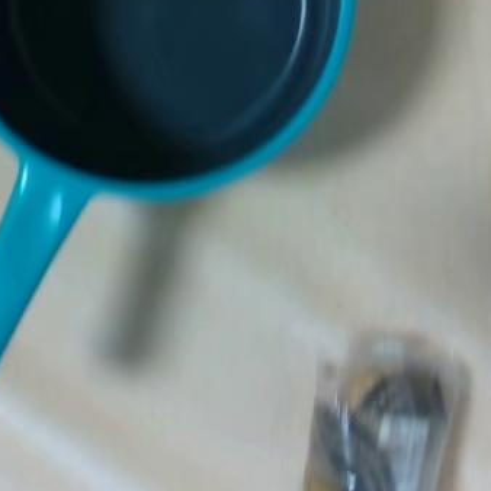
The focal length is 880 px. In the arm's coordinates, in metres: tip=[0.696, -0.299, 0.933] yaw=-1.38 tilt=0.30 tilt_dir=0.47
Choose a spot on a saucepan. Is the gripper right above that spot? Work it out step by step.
Saucepan: at (147, 5)
Going straight down, the gripper lands at: (212, 221)
Gap right in the picture ≈ -0.022 m
Gap up in the picture ≈ 0.074 m
Picture right, in the arm's axes = (cos(yaw), sin(yaw)) = (cos(-1.38), sin(-1.38)) = (0.190, -0.982)
Picture up, in the arm's axes = (-sin(yaw), cos(yaw)) = (0.982, 0.190)
Move = gap right × picture right + gap up × picture up = -0.022 × (0.190, -0.982) + 0.074 × (0.982, 0.190) = (0.068, 0.036) m
New position = tip + move = (0.696, -0.299) + (0.068, 0.036) = (0.764, -0.263) m
Distance to move = √(0.068² + 0.036²) = 0.077 m
Lined up (within 0.02 m)? 0.077 ≥ 0.02, so no
